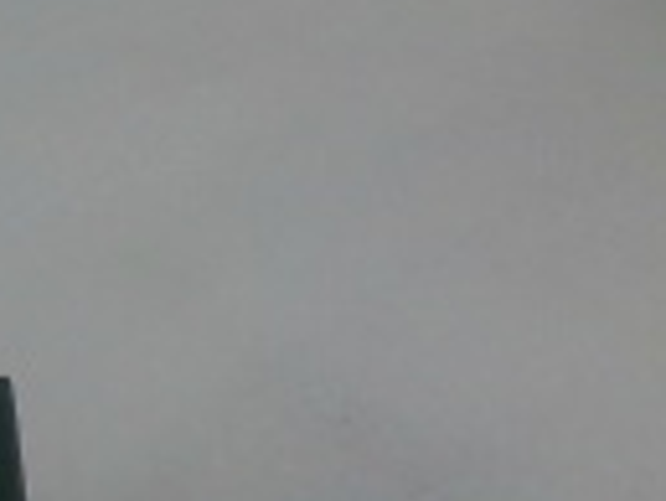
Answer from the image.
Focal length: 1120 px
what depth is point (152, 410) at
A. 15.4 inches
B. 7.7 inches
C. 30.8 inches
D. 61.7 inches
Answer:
B
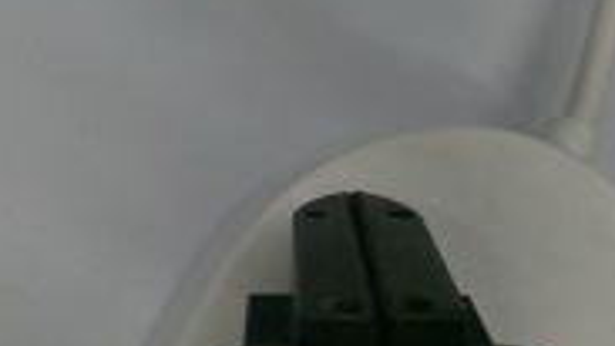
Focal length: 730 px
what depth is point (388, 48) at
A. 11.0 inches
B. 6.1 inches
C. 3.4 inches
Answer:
B
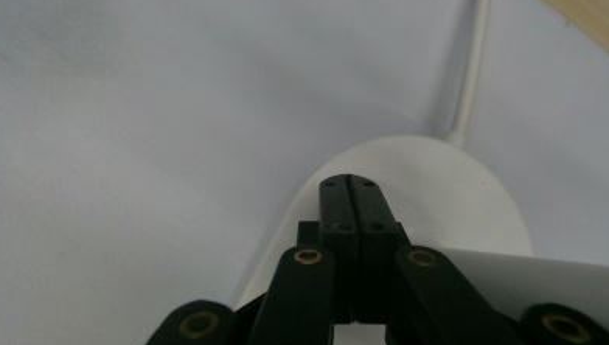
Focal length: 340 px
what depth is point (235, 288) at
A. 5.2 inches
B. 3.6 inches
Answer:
A
